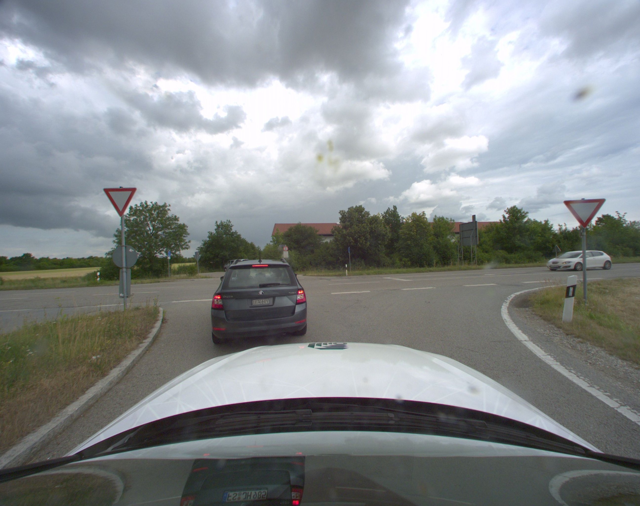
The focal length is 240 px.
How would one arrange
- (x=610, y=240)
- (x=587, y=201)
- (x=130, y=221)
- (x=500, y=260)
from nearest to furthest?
(x=587, y=201) → (x=130, y=221) → (x=500, y=260) → (x=610, y=240)

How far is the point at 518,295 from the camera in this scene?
7.91 meters

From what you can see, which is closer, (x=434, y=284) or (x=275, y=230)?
(x=434, y=284)

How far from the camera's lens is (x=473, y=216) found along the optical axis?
80.6ft

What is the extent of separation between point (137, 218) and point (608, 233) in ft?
234

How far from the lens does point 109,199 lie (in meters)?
6.15

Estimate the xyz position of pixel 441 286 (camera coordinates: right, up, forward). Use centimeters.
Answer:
(520, -152, 1067)

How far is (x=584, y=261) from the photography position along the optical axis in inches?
681

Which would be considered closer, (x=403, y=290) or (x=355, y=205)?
(x=403, y=290)

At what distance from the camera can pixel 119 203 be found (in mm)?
6158

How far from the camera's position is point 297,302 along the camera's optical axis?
12.8 ft

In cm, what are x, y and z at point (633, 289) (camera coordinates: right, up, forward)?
(1082, -130, 839)

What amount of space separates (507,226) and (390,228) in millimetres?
16432

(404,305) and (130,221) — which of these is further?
(130,221)

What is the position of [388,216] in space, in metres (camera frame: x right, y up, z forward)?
(10.19, 5.58, 38.19)

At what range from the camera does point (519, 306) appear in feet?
22.1

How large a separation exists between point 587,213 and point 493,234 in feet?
115

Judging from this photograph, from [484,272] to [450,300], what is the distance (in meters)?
14.0

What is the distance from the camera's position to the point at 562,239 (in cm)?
3410

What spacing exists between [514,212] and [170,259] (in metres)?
44.9

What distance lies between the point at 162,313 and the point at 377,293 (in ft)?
22.4

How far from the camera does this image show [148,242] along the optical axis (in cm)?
2469

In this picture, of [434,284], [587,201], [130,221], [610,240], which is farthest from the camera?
[610,240]
